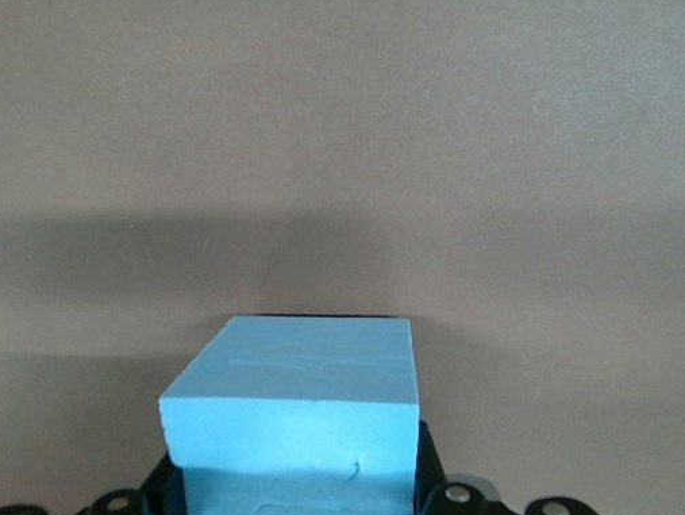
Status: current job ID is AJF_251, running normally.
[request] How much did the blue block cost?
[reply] I can't tell its price from the photo.
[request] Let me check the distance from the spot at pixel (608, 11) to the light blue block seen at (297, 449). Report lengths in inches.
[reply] 6.2 in.
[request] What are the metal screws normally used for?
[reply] Fastening parts together
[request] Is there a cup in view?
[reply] No, there is no cup in view.
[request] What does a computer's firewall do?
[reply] Filters network traffic
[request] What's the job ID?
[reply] AJF_251
